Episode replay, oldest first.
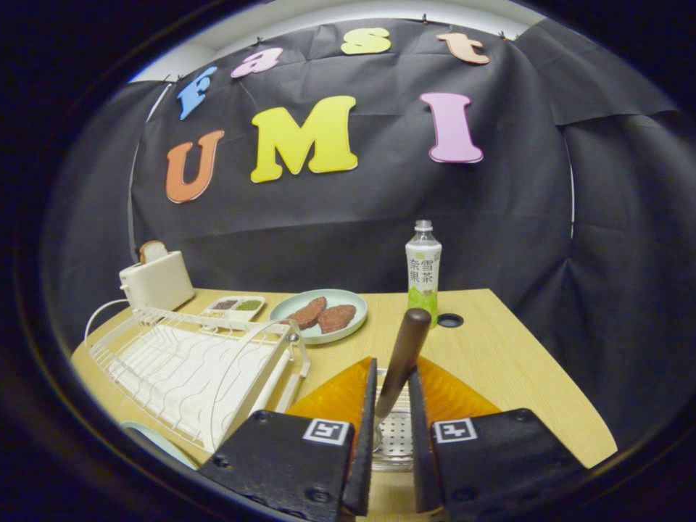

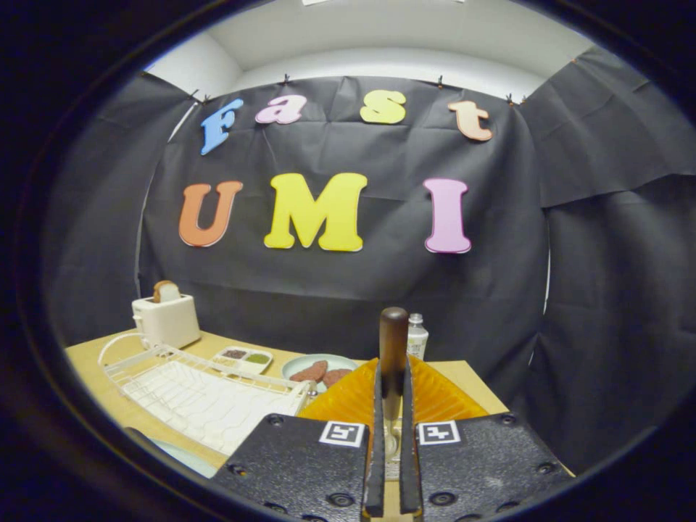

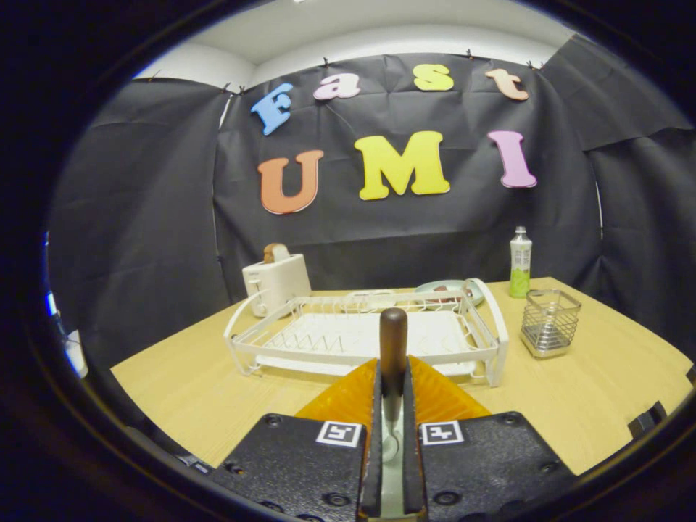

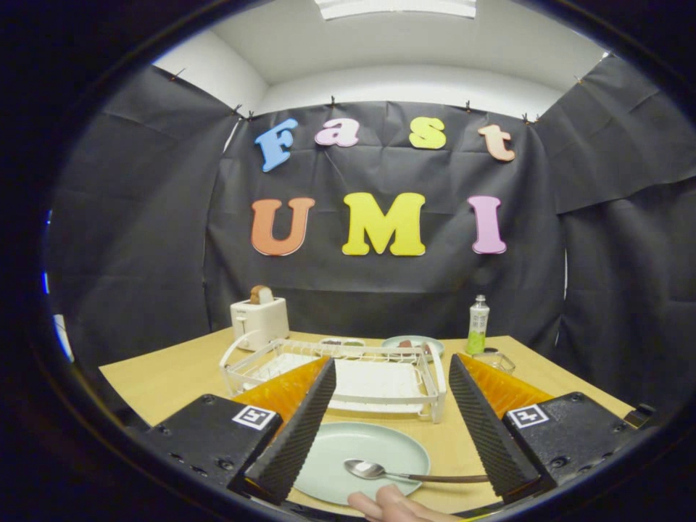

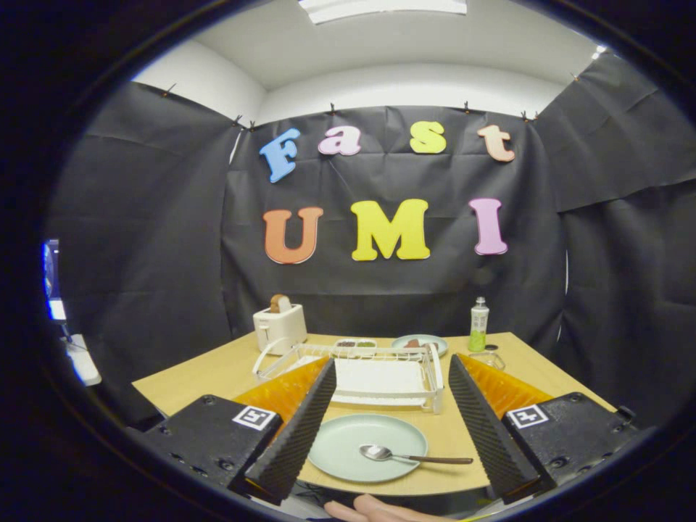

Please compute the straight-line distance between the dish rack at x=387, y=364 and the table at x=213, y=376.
509 mm
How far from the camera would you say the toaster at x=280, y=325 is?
697 mm
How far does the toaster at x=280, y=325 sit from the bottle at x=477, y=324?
627 mm
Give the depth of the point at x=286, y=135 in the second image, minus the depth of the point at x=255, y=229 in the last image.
-326 mm
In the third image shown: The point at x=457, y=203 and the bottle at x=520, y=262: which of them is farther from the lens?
the point at x=457, y=203
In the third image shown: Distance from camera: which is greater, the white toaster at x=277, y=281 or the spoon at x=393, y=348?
the white toaster
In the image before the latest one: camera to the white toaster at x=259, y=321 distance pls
616 mm
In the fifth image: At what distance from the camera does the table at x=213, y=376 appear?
483 mm
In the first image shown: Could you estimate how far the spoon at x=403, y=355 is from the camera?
105 mm
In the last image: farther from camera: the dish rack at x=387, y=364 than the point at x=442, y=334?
nope
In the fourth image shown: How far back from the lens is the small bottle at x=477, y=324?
569 mm
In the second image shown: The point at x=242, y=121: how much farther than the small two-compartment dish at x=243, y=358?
248 mm
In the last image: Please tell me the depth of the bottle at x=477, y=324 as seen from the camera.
626 mm
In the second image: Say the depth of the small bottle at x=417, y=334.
415 mm
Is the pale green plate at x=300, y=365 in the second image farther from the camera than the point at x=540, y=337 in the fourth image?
nope
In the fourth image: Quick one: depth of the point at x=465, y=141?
893 mm
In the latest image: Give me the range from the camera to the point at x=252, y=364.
611 mm
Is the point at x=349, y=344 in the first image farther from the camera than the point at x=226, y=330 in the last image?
nope
